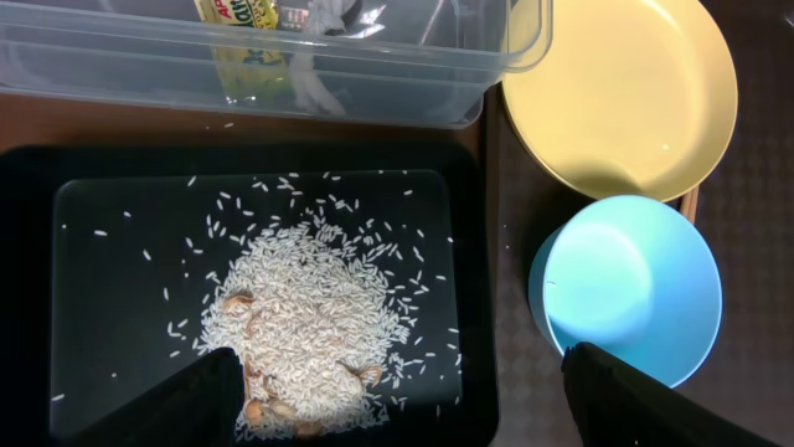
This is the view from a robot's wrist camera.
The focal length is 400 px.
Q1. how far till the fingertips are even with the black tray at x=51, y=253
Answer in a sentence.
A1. The axial distance from the jaws to the black tray at x=51, y=253 is 13.6 centimetres.

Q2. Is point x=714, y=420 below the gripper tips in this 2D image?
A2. Yes.

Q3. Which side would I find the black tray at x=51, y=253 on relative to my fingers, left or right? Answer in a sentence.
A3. Aligning the TCP with the black tray at x=51, y=253 requires a shift to the left.

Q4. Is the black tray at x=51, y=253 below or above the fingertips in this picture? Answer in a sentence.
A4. In the picture, the black tray at x=51, y=253 is above the fingertips.

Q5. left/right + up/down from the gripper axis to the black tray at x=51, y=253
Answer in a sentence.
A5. To line the gripper up with the black tray at x=51, y=253 in its own frame, it should move 20.9 centimetres to the left and 4.9 centimetres down.

